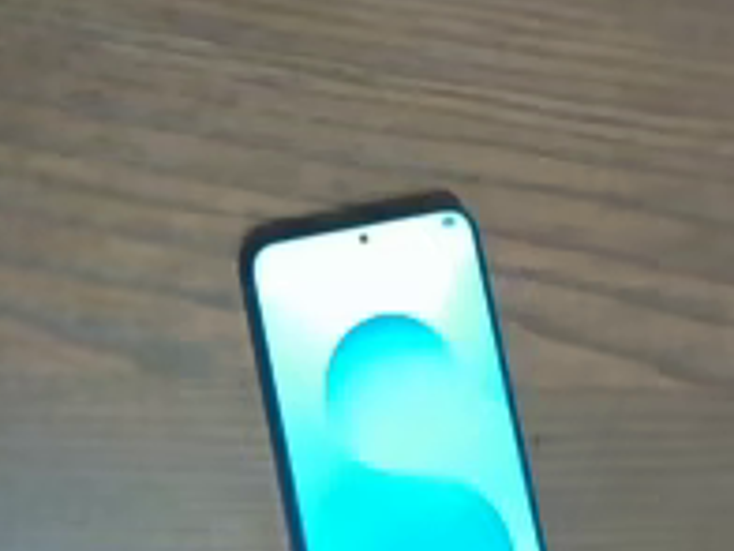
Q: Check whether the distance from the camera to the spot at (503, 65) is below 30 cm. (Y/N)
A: N
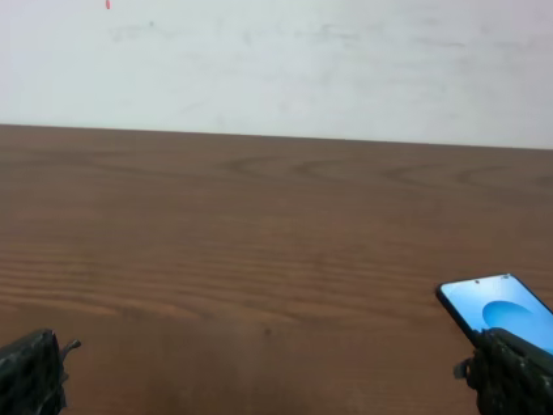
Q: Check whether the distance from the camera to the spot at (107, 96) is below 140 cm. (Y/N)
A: Y
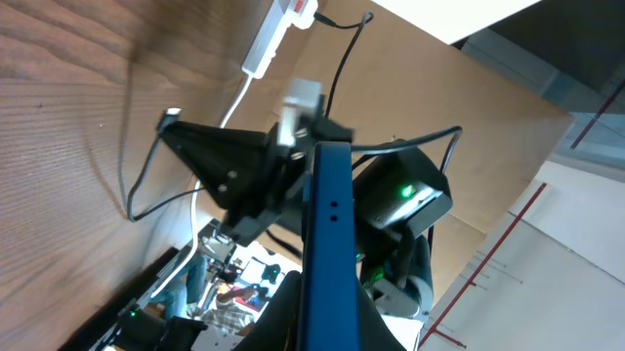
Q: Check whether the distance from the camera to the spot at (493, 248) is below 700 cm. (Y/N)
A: Y
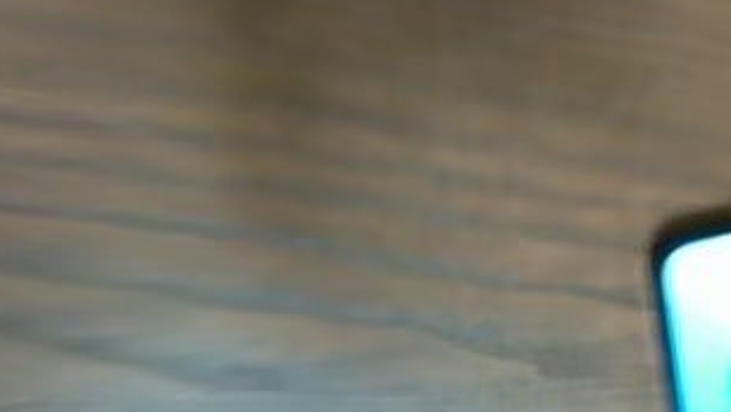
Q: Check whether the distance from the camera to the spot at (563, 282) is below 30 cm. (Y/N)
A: Y
